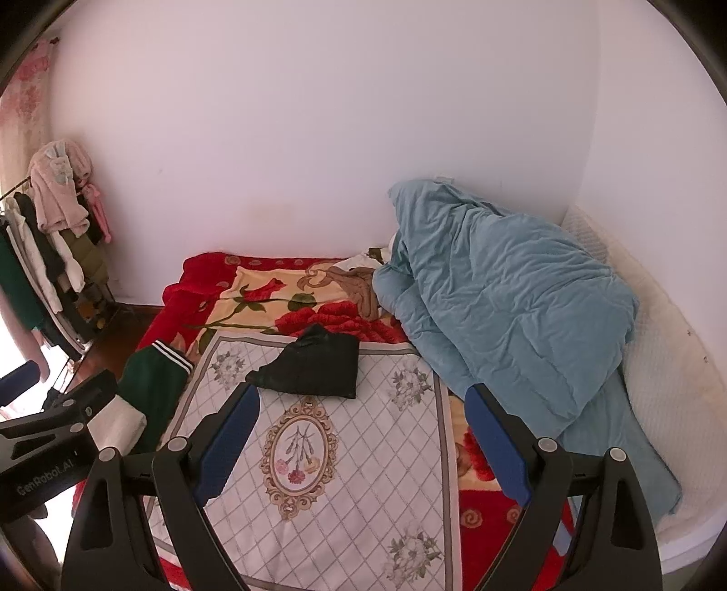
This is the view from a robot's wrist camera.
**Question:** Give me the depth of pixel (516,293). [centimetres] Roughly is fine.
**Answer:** 75 cm

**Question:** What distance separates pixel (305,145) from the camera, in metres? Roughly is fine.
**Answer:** 1.01 m

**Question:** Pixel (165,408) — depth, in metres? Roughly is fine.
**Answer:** 0.69 m

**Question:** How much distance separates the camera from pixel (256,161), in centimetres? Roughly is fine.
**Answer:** 105 cm

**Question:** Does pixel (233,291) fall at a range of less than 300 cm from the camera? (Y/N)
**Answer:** Y

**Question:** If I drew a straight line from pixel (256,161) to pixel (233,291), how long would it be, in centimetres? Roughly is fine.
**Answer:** 60 cm

